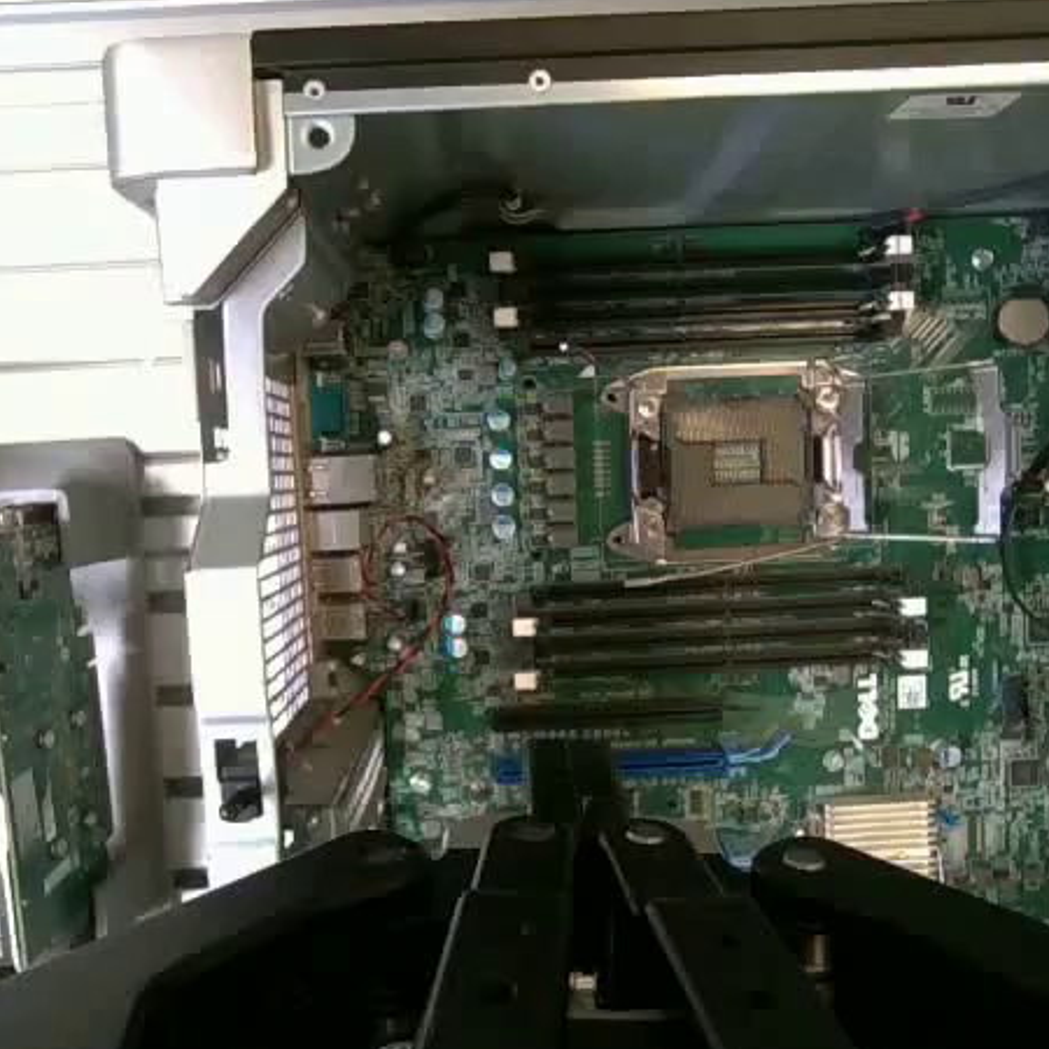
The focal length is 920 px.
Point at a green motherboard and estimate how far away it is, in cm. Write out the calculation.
Position in the image: (583, 406)
Edges: (361, 572), (997, 568)
Span in pixels = sqrt((997 - 361)^2 + (572 - 568)^2) = 636 px
Physical span ≈ 25.4 cm
Depth = focal length * physical span / span in pixels = 920 * 25.4 / 636 = 36.7 cm
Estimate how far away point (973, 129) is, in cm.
26.8
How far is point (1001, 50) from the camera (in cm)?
20.4
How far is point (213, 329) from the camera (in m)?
0.222
